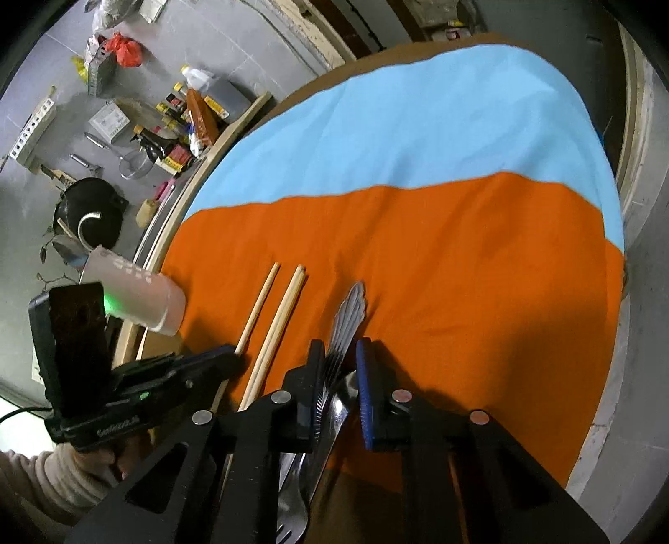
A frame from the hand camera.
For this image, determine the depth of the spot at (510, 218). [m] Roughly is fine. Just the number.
0.09
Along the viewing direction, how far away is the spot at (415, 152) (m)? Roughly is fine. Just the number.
0.14
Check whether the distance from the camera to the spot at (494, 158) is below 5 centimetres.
nope
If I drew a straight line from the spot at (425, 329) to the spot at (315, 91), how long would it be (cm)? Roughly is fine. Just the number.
29
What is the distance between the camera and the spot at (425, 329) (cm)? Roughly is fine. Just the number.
10
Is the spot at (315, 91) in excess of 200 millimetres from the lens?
yep
